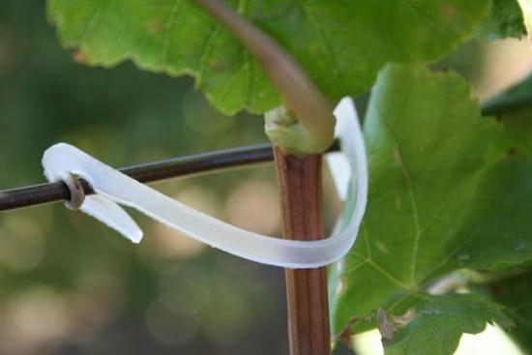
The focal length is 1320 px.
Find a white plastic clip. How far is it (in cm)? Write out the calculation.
Position in the image: (211, 225)
Endpoints: (48, 179), (365, 208)
Span in pixels = sqrt((365 - 48)**2 + (208 - 179)**2) = 318 px
Actual span ~ 6.5 cm
Distance from the camera = focal length * actual span / span in pixels = 1320 * 6.5 / 318 = 27.0 cm
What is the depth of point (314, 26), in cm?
26.9
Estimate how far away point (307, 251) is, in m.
0.270
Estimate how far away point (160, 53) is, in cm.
27.4
